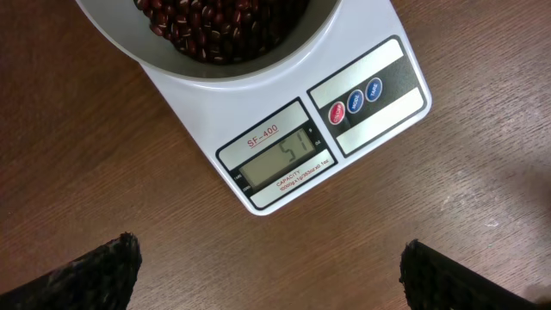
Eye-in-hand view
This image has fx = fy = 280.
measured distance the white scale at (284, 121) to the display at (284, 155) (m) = 0.024
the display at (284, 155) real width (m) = 0.018
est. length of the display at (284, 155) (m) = 0.052
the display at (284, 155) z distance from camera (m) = 0.195
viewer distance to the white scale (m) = 0.188
